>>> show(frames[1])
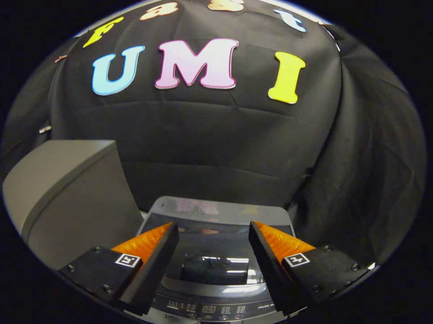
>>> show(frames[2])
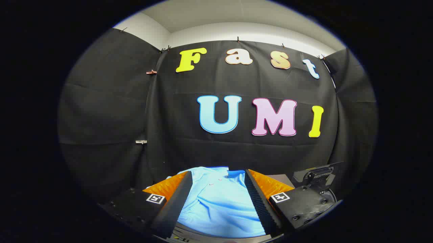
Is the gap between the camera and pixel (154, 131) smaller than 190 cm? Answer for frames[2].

Yes

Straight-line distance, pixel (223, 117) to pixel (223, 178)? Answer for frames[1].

The direct distance between pixel (223, 117) and pixel (223, 178) works out to 25.4 cm.

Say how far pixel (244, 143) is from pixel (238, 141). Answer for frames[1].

A string stretched from pixel (244, 143) to pixel (238, 141) would measure 2.4 cm.

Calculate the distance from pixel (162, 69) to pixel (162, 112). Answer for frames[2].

The real-world distance between pixel (162, 69) and pixel (162, 112) is approximately 56.1 cm.

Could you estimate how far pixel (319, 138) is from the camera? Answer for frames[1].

The estimated depth of pixel (319, 138) from the camera is 45.6 cm.

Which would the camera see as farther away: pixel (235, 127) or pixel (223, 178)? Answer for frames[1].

Measured from the camera, the farther of pixel (235, 127) and pixel (223, 178) is pixel (223, 178).

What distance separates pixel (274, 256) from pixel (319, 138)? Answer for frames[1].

Between pixel (274, 256) and pixel (319, 138), the distance is 55.5 cm.

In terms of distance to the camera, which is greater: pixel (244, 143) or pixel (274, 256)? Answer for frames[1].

Of pixel (244, 143) and pixel (274, 256), the one sitting further away is pixel (244, 143).

